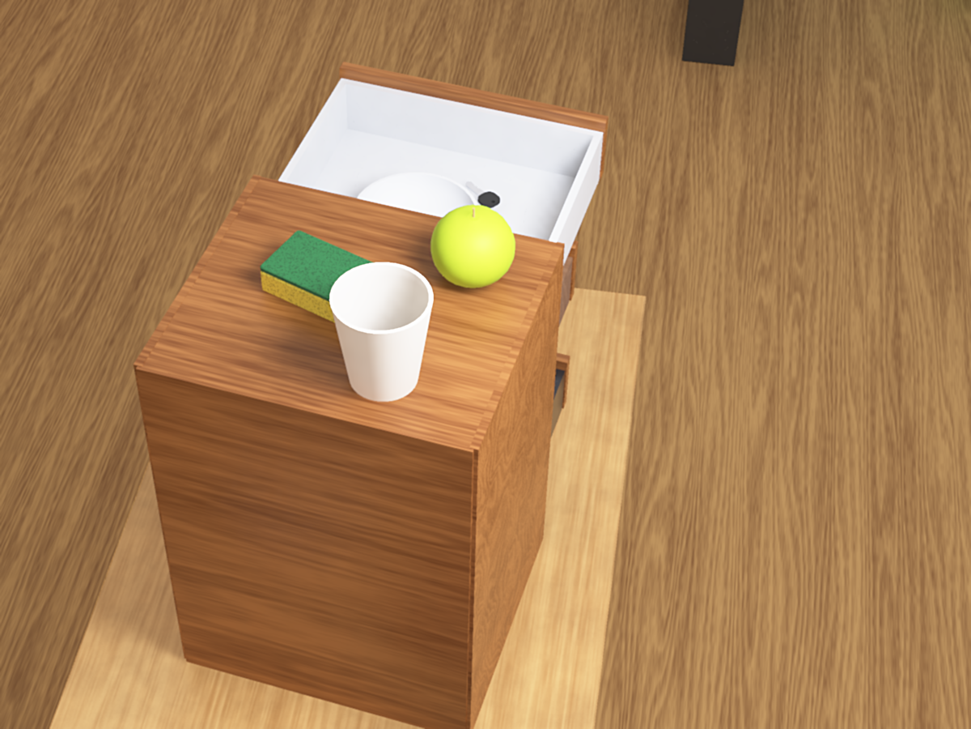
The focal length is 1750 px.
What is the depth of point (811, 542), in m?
3.02
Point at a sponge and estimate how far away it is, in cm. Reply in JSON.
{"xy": [307, 272], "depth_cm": 163.3}
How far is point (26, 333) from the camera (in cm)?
332.7
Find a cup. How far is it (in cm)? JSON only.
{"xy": [382, 309], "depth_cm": 157.2}
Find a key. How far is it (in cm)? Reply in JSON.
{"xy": [484, 196], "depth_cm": 189.1}
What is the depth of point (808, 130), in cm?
381.5
